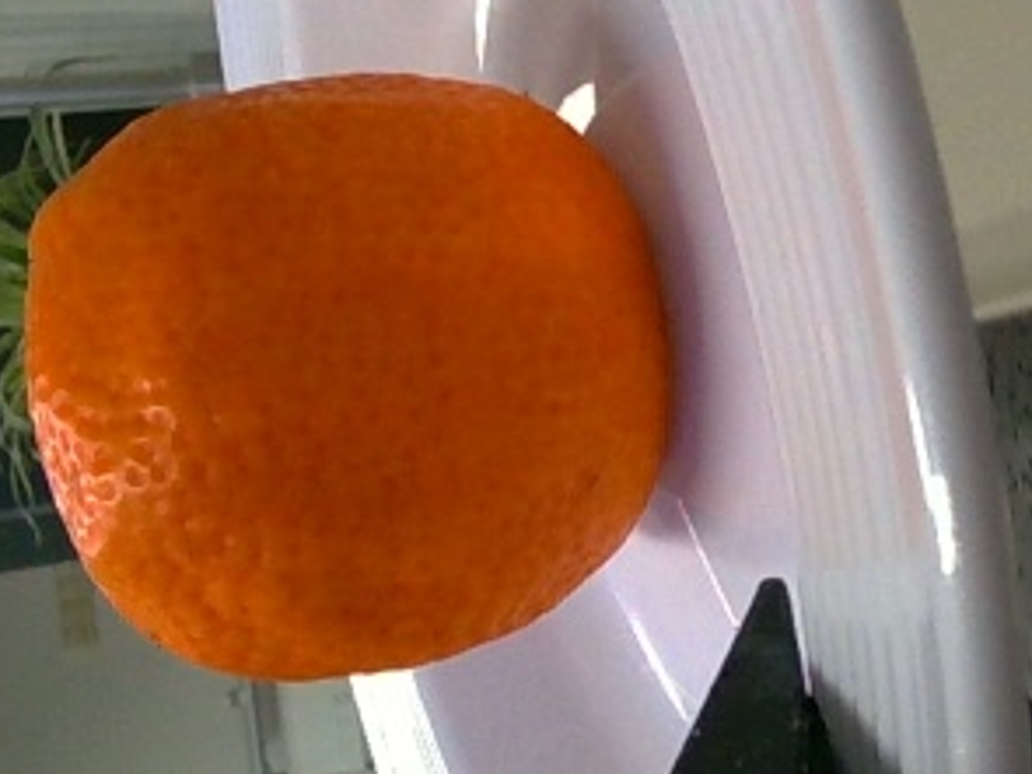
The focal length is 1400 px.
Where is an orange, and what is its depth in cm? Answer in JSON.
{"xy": [351, 362], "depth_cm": 13.2}
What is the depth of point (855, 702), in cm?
8.0
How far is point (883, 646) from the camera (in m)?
0.074
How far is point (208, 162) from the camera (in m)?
0.138
